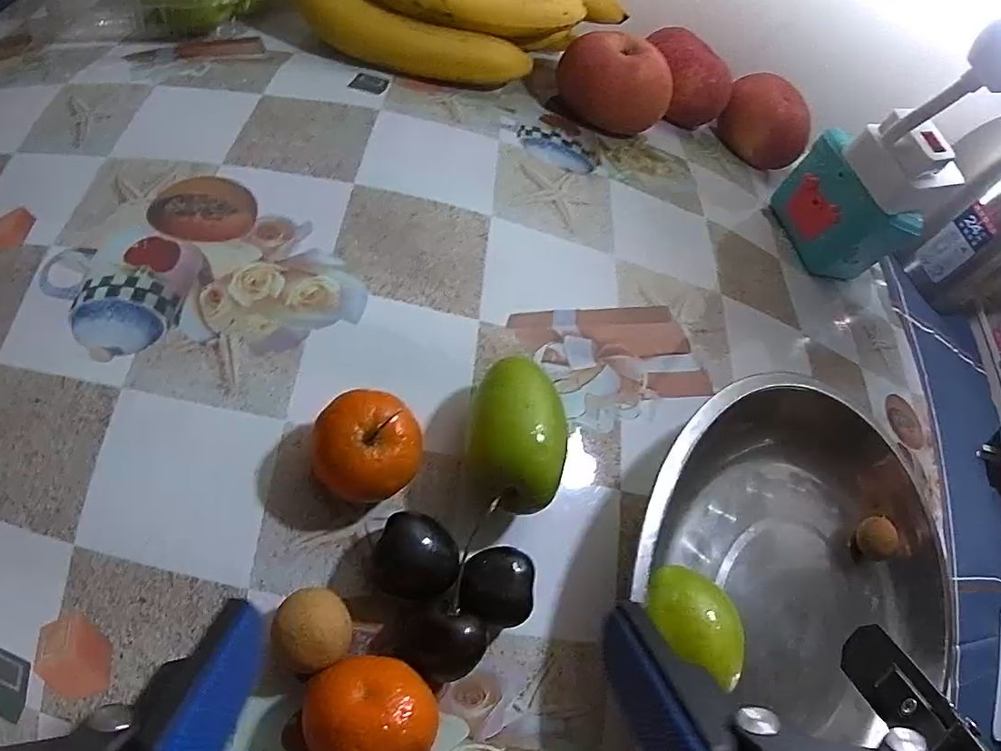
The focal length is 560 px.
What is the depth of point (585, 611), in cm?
19.7
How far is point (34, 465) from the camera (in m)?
0.172
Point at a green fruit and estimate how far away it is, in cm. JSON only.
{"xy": [516, 449], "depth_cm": 17.6}
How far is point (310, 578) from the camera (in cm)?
18.2
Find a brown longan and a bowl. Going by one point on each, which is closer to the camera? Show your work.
Brown longan: at (312, 630), depth ≈ 15.5 cm
Bowl: at (696, 453), depth ≈ 19.9 cm
Depths: 15.5 < 19.9
Closer to the camera: brown longan
